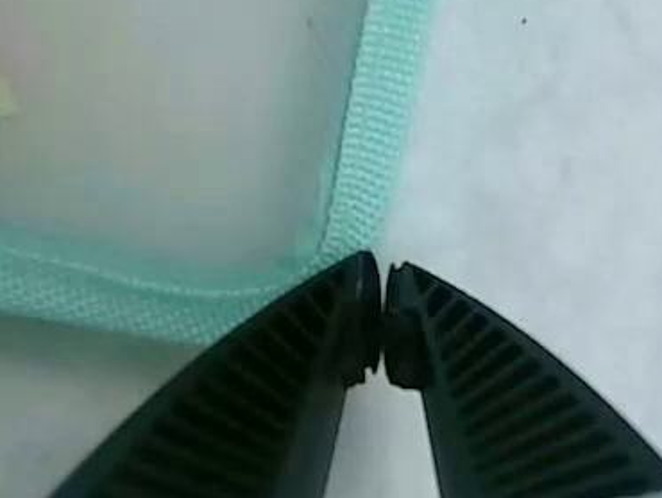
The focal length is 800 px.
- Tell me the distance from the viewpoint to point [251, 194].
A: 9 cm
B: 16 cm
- B
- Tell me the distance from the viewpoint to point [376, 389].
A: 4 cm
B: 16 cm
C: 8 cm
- B
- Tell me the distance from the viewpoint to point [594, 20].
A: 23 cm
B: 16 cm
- B
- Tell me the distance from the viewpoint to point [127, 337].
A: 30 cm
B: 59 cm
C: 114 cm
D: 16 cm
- D
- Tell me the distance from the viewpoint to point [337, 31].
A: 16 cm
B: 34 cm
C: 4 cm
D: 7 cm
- A
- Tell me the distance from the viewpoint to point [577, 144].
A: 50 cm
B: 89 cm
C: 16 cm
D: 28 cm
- C
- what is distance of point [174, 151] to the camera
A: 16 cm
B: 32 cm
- A
